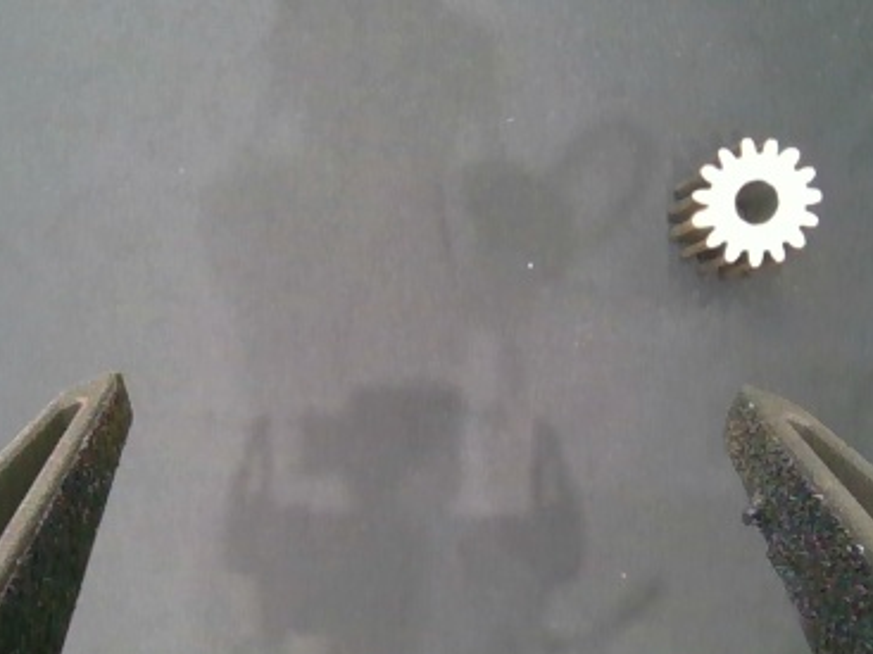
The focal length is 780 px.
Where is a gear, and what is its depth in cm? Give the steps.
Pixel: (740, 215)
Edges: (710, 164), (784, 259)
Span in the image = sqrt((784 - 710)**2 + (259 - 164)**2) = 120 px
Real span ~ 4.1 cm
Depth = focal length * real span / span in the image = 780 * 4.1 / 120 = 26.6 cm
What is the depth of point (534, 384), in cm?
28.7
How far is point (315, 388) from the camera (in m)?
0.29
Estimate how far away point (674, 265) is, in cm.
28.2
